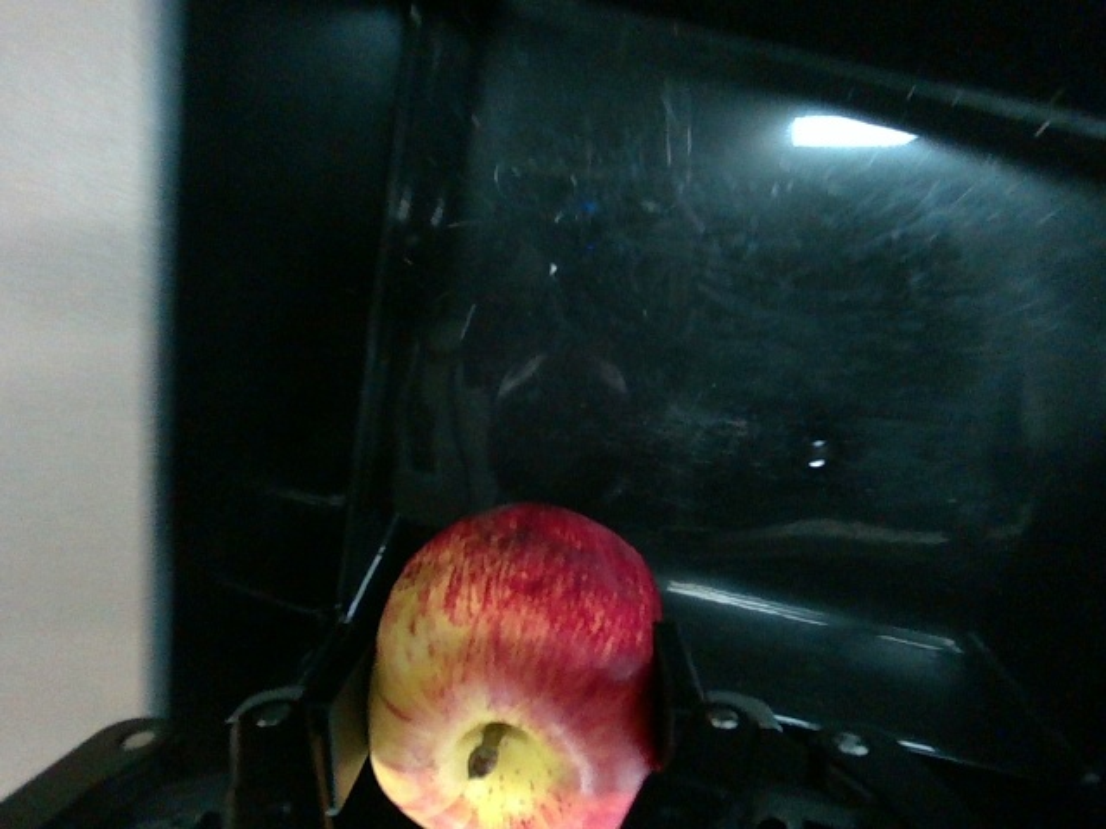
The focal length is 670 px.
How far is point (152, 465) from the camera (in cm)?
12.7
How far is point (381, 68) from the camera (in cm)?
17.7
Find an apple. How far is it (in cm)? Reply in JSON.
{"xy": [512, 683], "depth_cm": 12.4}
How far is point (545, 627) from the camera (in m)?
0.128
